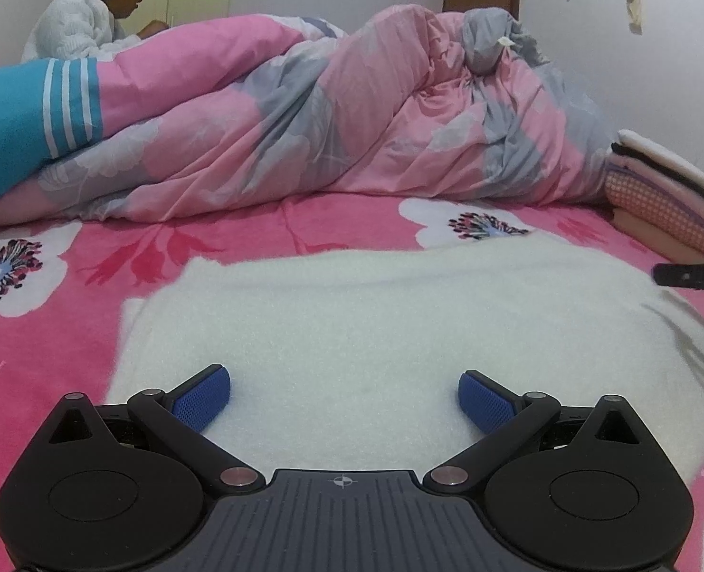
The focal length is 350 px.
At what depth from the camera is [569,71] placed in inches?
54.11

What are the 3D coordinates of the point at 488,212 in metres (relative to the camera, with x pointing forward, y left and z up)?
(0.495, -0.202, 0.110)

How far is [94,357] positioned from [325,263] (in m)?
0.171

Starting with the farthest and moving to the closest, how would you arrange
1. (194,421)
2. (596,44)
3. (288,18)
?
(596,44) > (288,18) > (194,421)

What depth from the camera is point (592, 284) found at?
0.799 ft

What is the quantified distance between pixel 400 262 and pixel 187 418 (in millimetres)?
196

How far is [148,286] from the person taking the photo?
25.4cm

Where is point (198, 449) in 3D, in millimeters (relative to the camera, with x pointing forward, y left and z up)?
(68, 34, -36)

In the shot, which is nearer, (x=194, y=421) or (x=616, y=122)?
(x=194, y=421)

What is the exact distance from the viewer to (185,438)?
7.0 centimetres

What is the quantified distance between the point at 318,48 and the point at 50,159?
1.298 feet

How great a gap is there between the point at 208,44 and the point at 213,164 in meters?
0.218

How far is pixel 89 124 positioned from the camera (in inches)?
11.76

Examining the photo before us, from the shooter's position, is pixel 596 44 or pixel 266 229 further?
pixel 596 44

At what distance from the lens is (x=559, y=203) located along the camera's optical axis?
615 mm

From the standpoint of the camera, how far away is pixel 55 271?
0.256 m

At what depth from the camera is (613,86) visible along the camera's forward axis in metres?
1.160

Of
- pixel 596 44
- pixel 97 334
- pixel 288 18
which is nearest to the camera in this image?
pixel 97 334

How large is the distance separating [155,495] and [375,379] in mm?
112

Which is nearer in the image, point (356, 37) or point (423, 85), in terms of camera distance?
point (356, 37)

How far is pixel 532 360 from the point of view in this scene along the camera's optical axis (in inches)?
6.46

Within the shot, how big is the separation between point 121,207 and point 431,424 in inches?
15.26

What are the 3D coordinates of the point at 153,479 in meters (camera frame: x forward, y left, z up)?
(0.053, 0.038, -0.037)
